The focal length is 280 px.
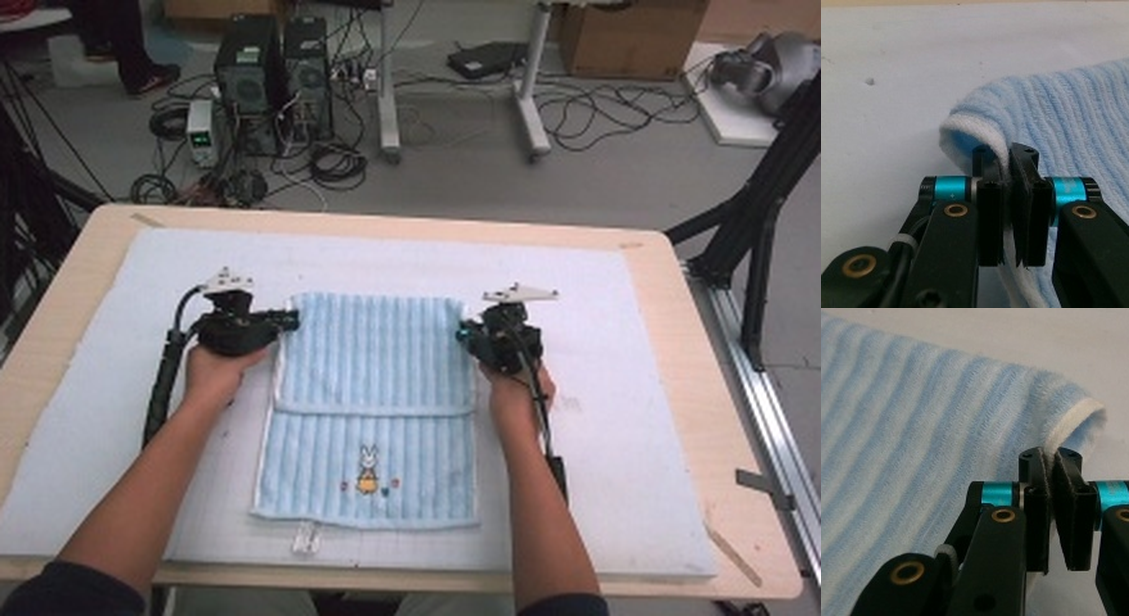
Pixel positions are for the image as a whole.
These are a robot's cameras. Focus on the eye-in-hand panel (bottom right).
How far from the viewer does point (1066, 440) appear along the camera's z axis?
11.4 cm

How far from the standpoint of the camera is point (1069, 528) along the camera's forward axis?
75 millimetres

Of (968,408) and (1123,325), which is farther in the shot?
(1123,325)

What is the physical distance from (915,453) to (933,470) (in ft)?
0.050

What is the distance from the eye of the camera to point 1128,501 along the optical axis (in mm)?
71

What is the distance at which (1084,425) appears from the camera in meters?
0.121

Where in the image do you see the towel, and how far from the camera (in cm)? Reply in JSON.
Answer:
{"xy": [875, 436], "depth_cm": 15.2}

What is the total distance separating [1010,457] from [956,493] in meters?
0.026

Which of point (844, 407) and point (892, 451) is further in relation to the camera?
point (844, 407)

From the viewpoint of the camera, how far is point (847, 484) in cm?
14.5

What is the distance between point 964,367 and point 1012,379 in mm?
29

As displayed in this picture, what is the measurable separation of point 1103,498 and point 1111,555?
0.016m

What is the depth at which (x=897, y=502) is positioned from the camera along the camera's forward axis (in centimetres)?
12.0

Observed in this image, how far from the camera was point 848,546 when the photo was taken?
138mm

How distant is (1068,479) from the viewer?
78 mm

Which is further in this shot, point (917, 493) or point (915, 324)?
point (915, 324)

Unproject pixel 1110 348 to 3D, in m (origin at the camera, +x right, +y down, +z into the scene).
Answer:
(0.092, -0.077, 0.177)

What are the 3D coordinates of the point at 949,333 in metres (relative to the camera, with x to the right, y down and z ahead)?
(-0.019, -0.102, 0.225)
